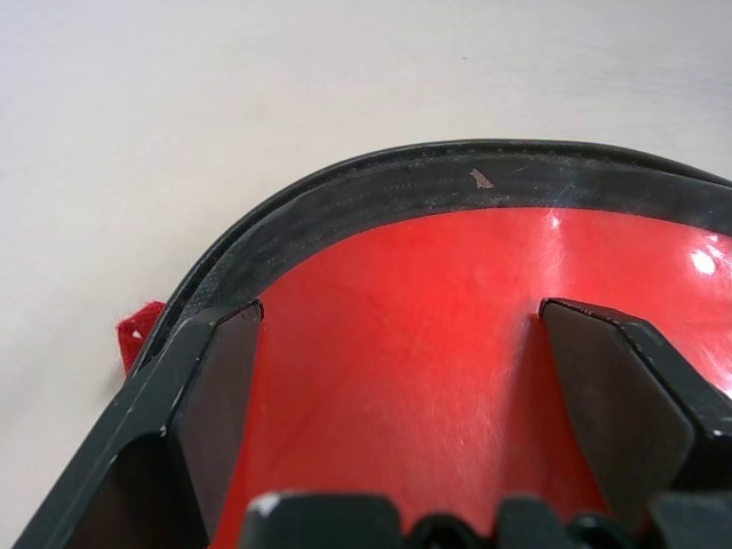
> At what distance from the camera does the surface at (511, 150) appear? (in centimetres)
14.1
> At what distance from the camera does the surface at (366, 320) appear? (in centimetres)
11.2
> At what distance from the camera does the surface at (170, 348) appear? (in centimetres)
7.0
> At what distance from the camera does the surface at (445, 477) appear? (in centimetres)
8.9
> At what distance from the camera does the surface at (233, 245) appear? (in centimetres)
12.1
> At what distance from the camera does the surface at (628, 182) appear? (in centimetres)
13.8
